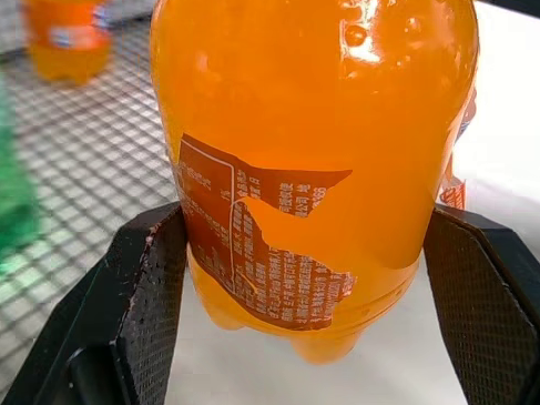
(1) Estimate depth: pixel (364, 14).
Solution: 61mm
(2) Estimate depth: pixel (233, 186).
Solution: 70mm
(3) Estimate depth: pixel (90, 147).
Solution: 288mm
